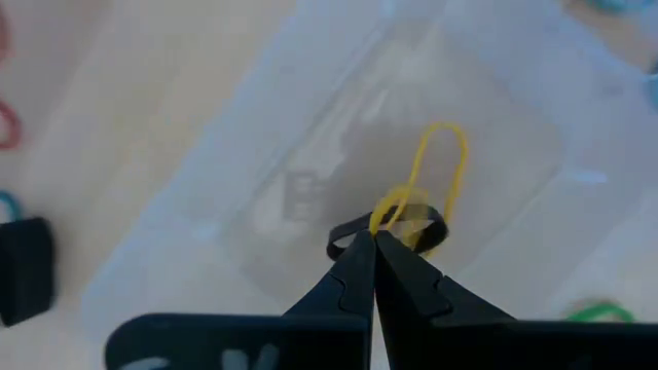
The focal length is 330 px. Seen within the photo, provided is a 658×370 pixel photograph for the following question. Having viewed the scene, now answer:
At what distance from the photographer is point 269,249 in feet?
0.607

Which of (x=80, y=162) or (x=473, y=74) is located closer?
(x=473, y=74)

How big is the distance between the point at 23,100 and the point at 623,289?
0.344 m

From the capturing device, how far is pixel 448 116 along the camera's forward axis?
0.555 feet

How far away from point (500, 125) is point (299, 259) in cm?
12.7

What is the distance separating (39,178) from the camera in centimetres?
18.9

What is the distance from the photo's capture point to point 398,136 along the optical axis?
172 mm

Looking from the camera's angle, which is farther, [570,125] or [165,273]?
[165,273]

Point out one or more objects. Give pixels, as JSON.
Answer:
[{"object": "yellow rubber band", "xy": [437, 165]}]

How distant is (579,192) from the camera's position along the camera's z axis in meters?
0.171

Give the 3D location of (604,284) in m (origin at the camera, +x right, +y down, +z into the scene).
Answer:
(0.146, 0.051, 0.176)

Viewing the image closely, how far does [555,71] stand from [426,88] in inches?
2.52

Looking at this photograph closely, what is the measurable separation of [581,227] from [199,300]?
21.3 cm

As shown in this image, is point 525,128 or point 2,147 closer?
point 525,128

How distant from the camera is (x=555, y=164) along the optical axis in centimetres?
16.9

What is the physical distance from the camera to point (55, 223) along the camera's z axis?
193mm

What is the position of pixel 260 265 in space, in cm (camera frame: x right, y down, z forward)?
(-4.0, 4.3, 18.7)

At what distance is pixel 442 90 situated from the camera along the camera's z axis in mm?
168
